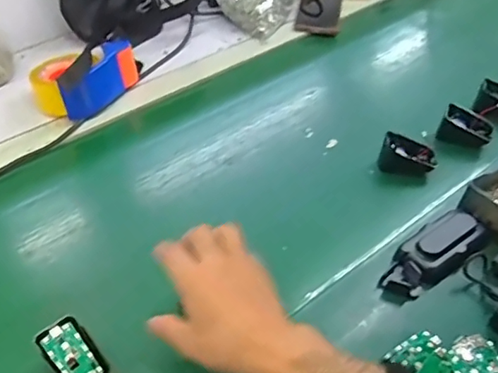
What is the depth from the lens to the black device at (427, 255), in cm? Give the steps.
Opposite edges: (384, 296), (478, 220)
True size parallel to the image plane: about 12.9 cm
Apparent size = sqrt((478 - 384)^2 + (296 - 220)^2) = 121 px
Focal length: about 520 px
Depth = focal length * true size / apparent size = 520 * 12.9 / 121 = 55.4 cm
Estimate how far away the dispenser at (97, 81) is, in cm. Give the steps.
Opposite edges: (35, 99), (138, 67)
True size parallel to the image plane: about 16.1 cm
Apparent size = sqrt((138 - 35)^2 + (99 - 67)^2) = 108 px
Depth = focal length * true size / apparent size = 520 * 16.1 / 108 = 77.5 cm
